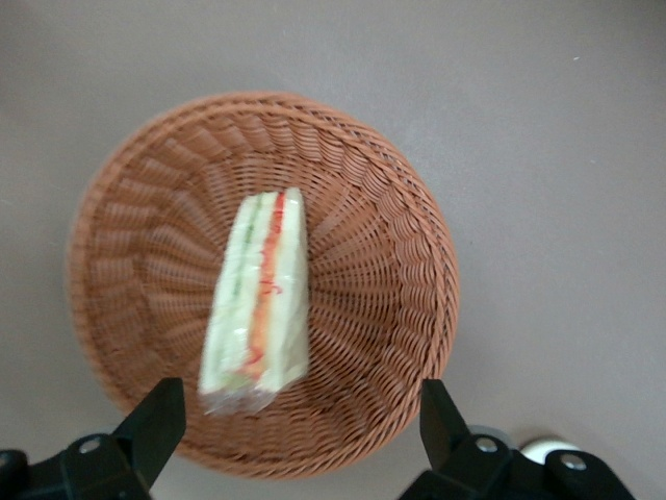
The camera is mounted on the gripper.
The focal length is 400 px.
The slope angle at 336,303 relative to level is 6°.
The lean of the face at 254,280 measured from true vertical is 47°.
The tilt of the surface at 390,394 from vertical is 27°.
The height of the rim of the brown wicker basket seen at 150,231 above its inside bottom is 5.0 cm.
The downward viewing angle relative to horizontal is 80°.
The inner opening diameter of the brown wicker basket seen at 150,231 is 27.4 cm.
